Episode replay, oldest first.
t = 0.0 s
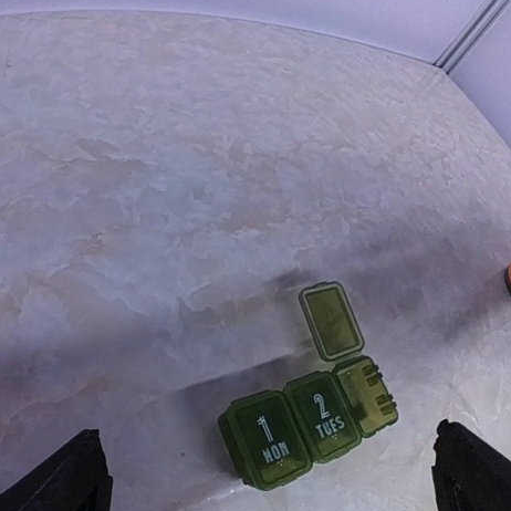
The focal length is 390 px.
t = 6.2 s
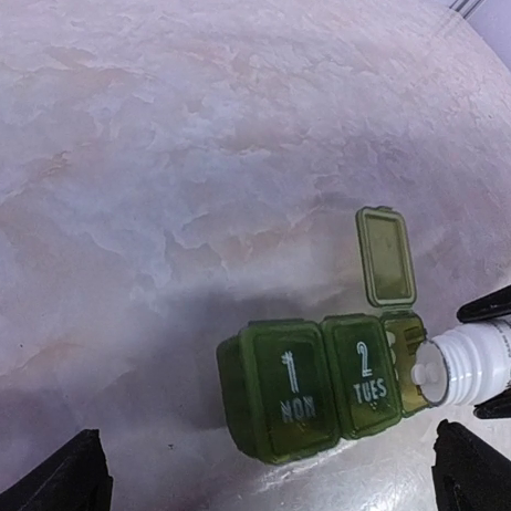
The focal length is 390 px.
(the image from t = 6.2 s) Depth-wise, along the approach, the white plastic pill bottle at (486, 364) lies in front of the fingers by 3 cm.
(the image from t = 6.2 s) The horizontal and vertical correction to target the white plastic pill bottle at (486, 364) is 8 cm to the right and 0 cm up.
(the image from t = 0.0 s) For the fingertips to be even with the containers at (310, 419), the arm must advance 5 cm.
